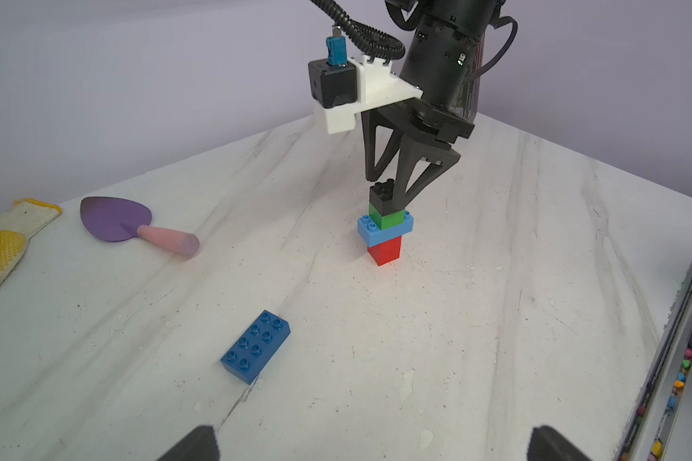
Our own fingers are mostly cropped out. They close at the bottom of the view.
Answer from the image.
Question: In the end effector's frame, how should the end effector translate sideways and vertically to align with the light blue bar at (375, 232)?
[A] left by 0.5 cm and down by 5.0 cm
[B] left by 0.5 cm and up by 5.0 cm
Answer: [A]

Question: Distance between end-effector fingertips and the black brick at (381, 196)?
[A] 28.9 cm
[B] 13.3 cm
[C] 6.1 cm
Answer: [A]

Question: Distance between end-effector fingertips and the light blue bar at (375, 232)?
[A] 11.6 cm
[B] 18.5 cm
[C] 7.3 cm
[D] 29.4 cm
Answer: [D]

